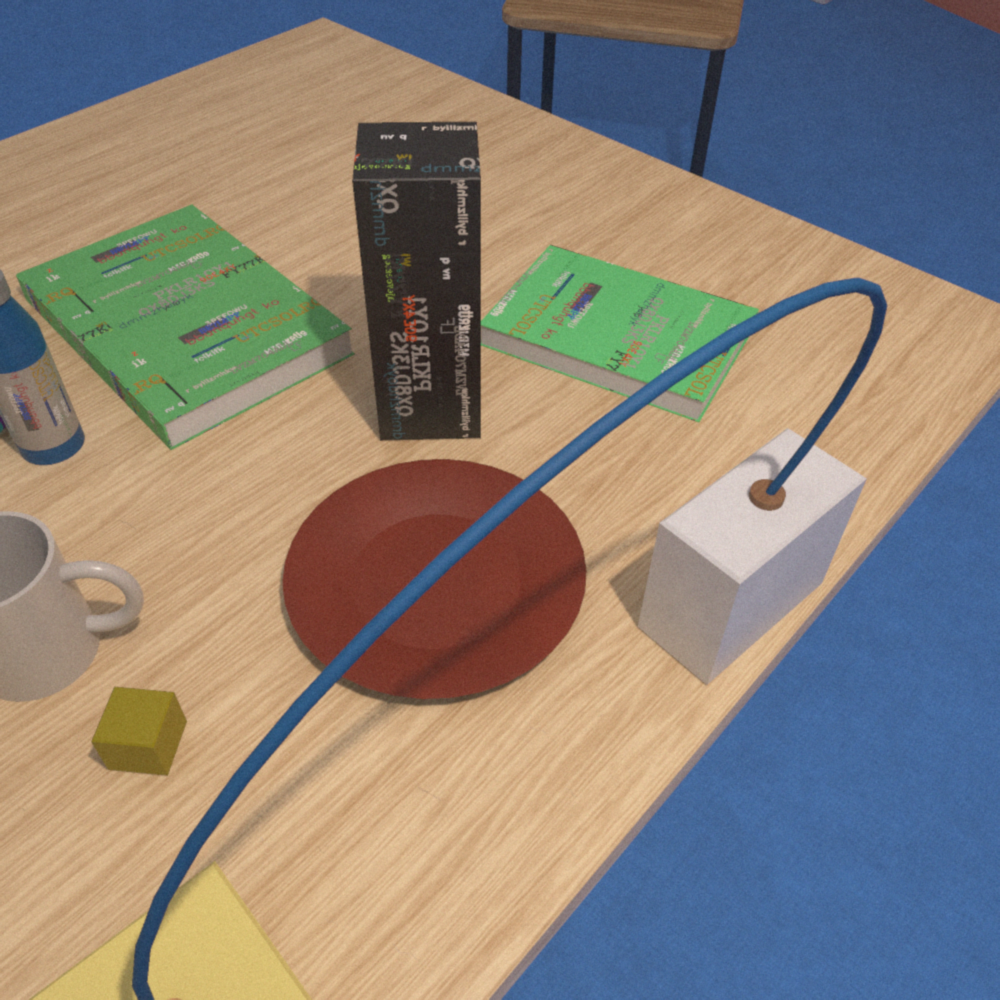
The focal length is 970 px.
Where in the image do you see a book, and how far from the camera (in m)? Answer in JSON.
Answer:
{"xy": [614, 328], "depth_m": 0.763}

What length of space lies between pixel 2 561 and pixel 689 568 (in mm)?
395

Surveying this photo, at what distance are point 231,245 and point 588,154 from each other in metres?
0.385

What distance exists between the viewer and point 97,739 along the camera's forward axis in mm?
504

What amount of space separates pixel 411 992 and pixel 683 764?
0.186 m

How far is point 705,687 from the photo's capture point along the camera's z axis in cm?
56.9

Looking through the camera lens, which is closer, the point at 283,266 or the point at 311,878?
the point at 311,878

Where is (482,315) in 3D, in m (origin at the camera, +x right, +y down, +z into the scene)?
(-0.015, -0.154, 0.806)

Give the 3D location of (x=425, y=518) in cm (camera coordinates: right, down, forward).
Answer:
(-5.0, 1.2, 64.9)

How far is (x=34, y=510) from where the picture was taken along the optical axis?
654 millimetres

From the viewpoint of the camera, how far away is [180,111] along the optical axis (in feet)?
3.413

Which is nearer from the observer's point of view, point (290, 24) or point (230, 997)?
point (230, 997)

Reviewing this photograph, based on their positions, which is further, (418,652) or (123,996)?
(418,652)

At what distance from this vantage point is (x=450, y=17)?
290.3 cm

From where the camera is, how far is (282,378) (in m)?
0.733

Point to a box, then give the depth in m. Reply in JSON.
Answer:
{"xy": [421, 274], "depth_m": 0.600}

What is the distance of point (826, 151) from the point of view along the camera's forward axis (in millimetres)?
2386

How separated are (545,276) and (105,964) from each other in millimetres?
590

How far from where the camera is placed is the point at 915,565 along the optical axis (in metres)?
1.508
